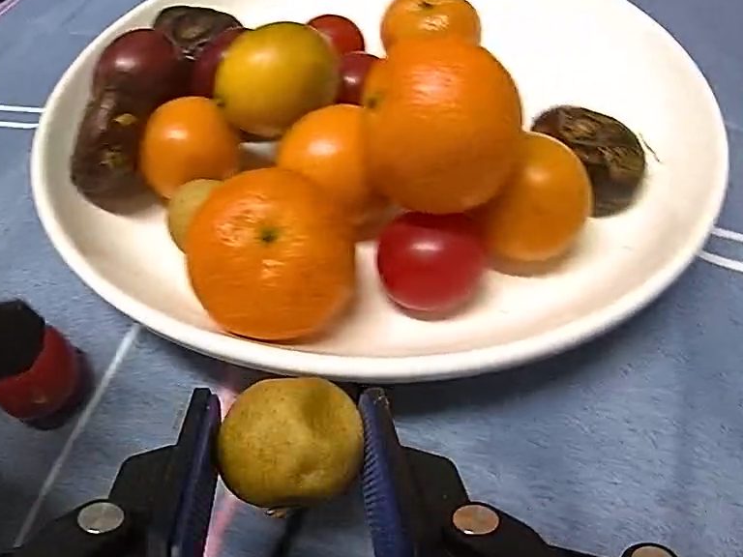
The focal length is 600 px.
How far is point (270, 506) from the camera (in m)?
0.107
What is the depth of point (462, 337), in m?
0.152
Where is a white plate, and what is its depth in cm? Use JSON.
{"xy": [655, 62], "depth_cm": 20.0}
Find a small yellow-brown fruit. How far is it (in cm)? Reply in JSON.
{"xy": [288, 442], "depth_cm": 10.4}
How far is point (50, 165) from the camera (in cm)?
19.3
